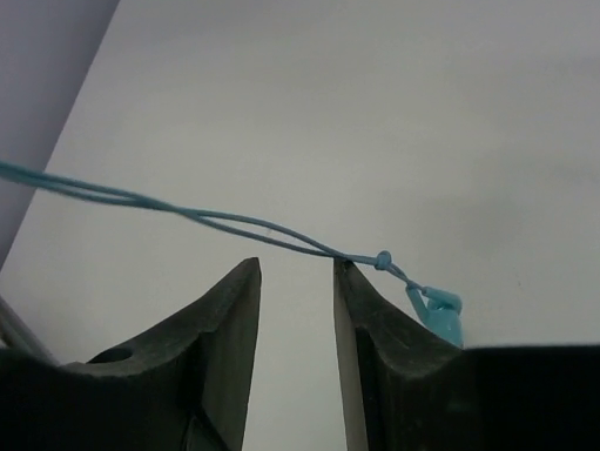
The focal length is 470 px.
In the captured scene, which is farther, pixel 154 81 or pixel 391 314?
pixel 154 81

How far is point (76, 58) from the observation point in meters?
0.674

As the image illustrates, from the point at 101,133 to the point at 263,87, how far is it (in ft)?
0.854

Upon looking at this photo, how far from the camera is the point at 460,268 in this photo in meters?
0.241

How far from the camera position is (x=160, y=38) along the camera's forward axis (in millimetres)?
528

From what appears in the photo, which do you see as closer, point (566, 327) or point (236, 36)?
point (566, 327)

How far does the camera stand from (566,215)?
21.6cm

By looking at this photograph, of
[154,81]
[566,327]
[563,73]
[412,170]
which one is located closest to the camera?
[566,327]

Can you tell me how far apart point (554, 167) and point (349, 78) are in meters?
0.157

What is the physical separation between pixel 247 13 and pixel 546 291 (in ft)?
1.178

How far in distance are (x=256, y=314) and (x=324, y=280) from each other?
0.501 ft

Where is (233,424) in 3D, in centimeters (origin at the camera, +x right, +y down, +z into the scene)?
(-1.5, 4.3, 10.3)

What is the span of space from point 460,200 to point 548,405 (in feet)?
0.764

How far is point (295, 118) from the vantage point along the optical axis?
0.351 metres

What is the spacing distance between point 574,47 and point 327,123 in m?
0.158

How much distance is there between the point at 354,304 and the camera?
0.102 m

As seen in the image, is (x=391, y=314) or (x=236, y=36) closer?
(x=391, y=314)

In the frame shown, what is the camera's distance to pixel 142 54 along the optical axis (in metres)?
0.543

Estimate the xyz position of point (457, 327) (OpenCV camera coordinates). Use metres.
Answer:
(0.079, 0.051, 0.232)

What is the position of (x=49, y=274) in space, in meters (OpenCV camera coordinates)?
(-0.278, 0.054, 0.522)

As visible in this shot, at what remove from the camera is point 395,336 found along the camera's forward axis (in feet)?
0.277

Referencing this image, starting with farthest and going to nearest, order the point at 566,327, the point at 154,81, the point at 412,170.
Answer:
1. the point at 154,81
2. the point at 412,170
3. the point at 566,327

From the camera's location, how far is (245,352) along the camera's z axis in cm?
12.0
